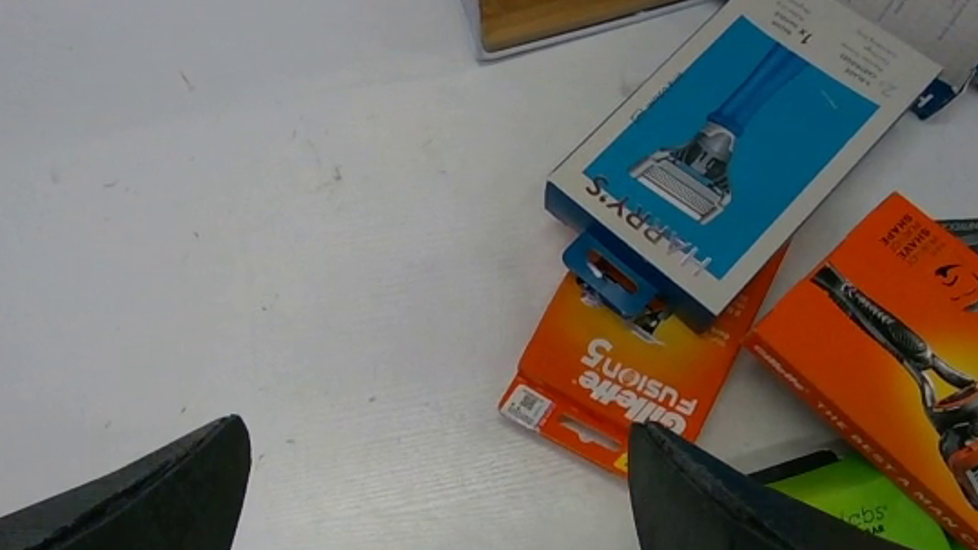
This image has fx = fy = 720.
Operator: Which of the blue-and-white pack seen at (x=699, y=176) or the orange pack seen at (x=906, y=340) sits with a smaller gap to the image's lower border?
Robot: The orange pack
Operator: From the camera's perspective, is 'to the left of the orange pack seen at (x=906, y=340)' a wrong description of where the blue-and-white pack seen at (x=699, y=176) is?
Robot: No
Operator: With x increasing to the right across the image, is the x-coordinate of the orange pack seen at (x=906, y=340) greater than that of the blue-and-white pack seen at (x=699, y=176)?
Robot: Yes
